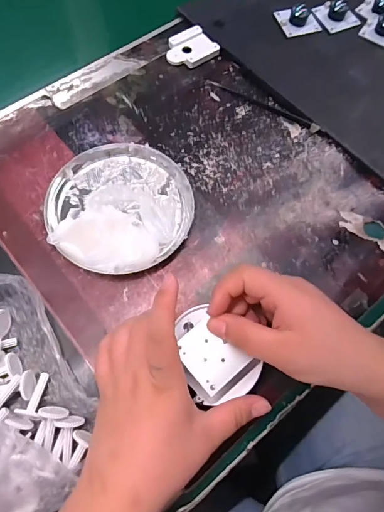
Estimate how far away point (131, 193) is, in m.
0.320
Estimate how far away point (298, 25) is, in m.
0.422
